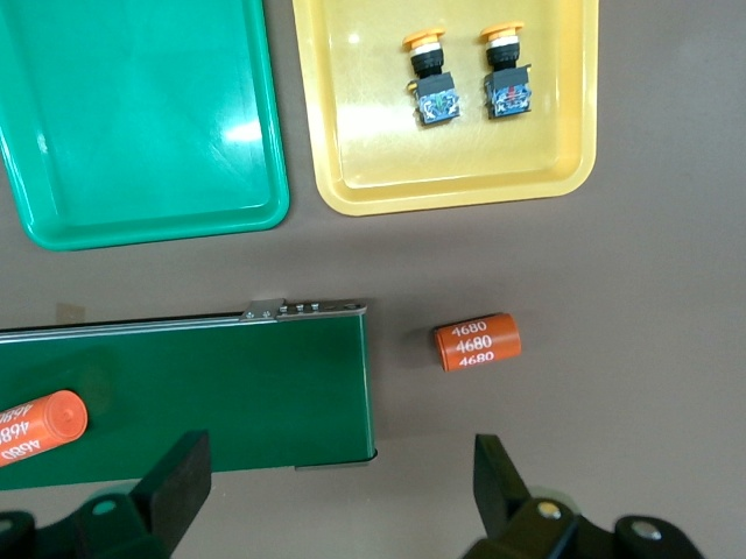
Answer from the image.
<question>How far does the yellow tray at (x=381, y=163) sit to either side of the jaws?</question>
<answer>From here, 1.9 cm right.</answer>
<question>How would you describe where the green tray at (x=141, y=131) is, relative to the fingers, on all three gripper axes?</question>
<answer>21.0 cm left, 17.1 cm up and 28.6 cm forward from the fingertips.</answer>
<question>vertical gripper-frame offset to the yellow tray at (x=381, y=163)?</question>
<answer>About 14.2 cm up.</answer>
<question>On which side, left or right, of the fingers is the orange cylinder at (x=35, y=427)?</question>
<answer>Going by the photo, left.</answer>
<question>Estimate how much forward motion is left before the fingertips draw level with the orange cylinder at (x=35, y=427).</question>
<answer>The orange cylinder at (x=35, y=427): 18.4 cm.</answer>
